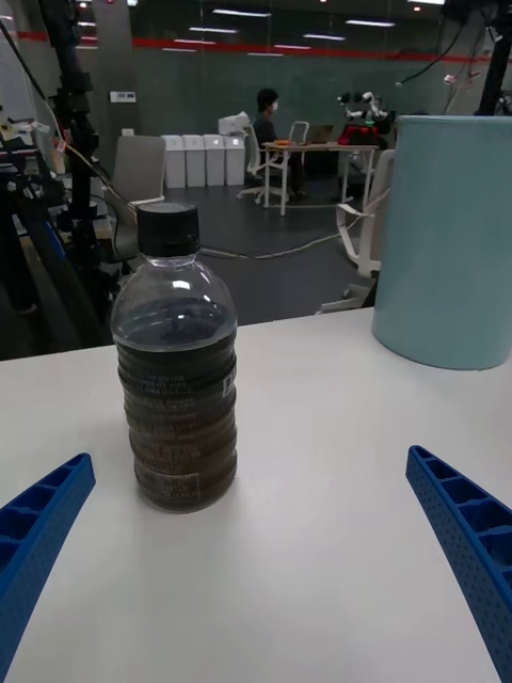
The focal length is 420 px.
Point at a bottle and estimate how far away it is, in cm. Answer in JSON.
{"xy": [177, 363], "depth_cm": 21.1}
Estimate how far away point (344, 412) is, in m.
0.355
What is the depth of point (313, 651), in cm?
18.7
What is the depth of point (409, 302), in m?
0.410
